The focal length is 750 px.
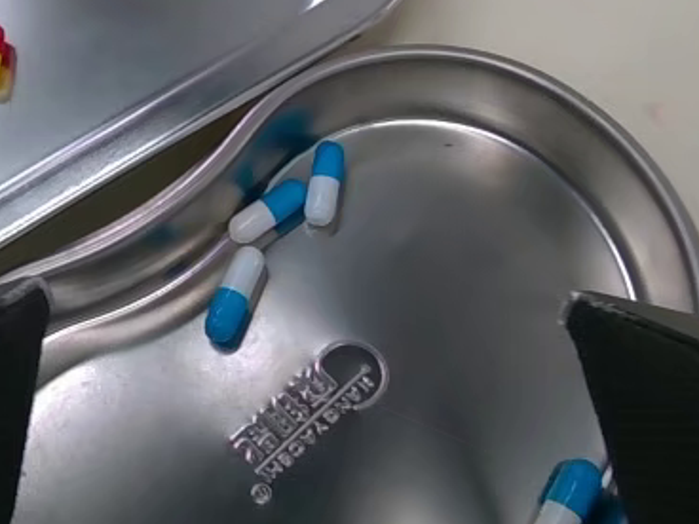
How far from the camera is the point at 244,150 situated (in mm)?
160

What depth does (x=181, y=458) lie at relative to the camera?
0.15 meters

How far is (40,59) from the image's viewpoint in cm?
19.8

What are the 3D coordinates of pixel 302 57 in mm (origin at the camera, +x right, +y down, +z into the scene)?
(-11, -46, 168)

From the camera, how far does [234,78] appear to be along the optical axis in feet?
0.54

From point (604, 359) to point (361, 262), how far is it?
3.12 inches

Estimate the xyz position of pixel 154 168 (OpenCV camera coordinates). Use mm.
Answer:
(-43, -21, 160)

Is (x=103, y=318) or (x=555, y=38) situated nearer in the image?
(x=103, y=318)

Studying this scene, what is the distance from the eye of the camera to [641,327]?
0.296 ft

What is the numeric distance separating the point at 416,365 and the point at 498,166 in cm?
5.3

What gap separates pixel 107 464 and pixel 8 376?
0.248 feet

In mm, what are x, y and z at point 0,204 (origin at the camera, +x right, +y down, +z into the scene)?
(-74, -12, 151)

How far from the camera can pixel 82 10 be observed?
206 millimetres

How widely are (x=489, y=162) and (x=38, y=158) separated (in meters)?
0.11

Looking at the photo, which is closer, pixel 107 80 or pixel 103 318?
pixel 103 318

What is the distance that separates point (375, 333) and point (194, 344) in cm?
4.0

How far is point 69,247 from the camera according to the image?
0.15 meters

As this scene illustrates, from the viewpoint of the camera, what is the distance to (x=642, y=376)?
0.09 m

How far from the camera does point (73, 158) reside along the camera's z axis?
157mm

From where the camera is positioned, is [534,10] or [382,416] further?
[534,10]

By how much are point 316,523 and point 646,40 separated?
14.8 centimetres
